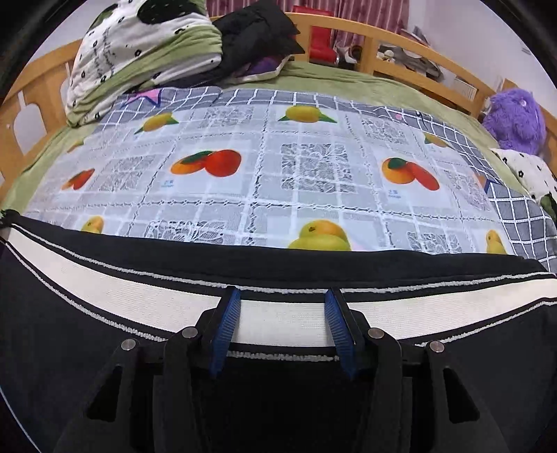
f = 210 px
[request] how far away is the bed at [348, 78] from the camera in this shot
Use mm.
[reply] 548 millimetres
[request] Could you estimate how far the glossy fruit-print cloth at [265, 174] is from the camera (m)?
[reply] 0.213 metres
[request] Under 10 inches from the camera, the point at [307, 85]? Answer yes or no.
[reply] No
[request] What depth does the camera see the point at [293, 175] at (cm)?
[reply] 21.4 centimetres
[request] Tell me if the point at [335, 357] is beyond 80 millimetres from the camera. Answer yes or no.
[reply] Yes
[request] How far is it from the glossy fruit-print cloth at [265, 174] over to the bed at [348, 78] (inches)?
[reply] 24.4 inches
